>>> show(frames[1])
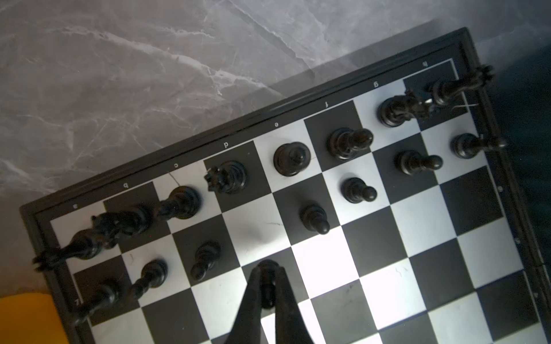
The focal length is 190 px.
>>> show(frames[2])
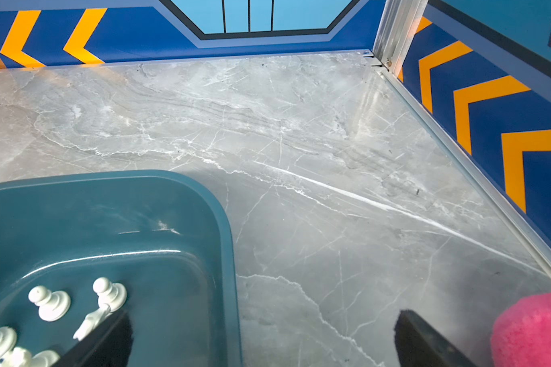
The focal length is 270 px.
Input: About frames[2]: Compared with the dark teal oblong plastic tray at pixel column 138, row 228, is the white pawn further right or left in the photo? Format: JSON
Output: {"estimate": "left"}
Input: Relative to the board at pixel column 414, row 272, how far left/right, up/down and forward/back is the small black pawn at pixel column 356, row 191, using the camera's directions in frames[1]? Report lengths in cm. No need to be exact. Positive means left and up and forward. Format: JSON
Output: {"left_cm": 5, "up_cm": 5, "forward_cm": -1}
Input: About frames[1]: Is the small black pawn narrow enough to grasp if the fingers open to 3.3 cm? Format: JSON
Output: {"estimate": true}
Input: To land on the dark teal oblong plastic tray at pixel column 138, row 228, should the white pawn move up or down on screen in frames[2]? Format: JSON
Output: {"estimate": "up"}
